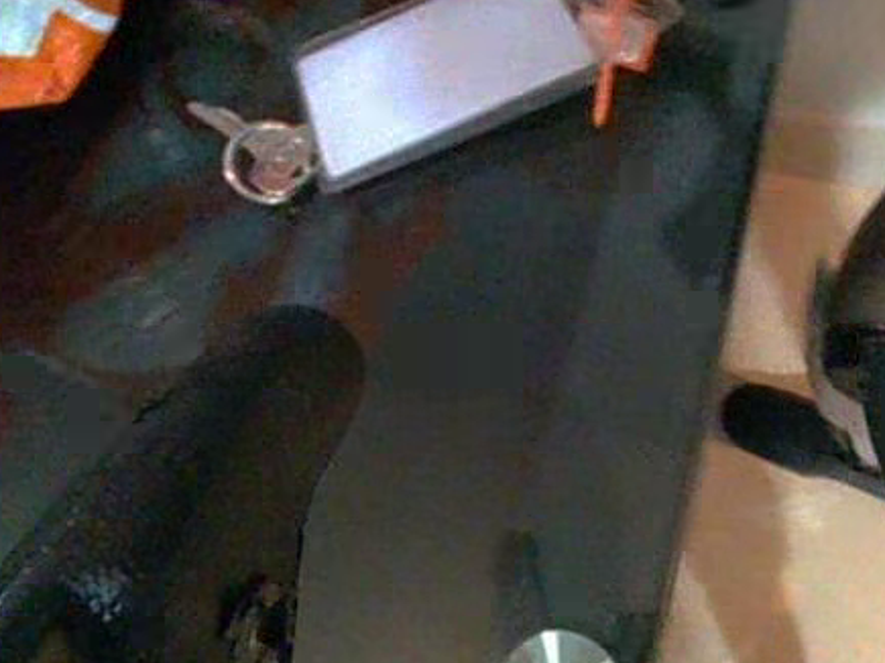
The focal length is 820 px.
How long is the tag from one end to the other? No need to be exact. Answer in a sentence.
The length of the tag is about 8 centimeters.
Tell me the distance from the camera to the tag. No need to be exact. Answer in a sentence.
From the lens, the tag is about 24 centimeters away.
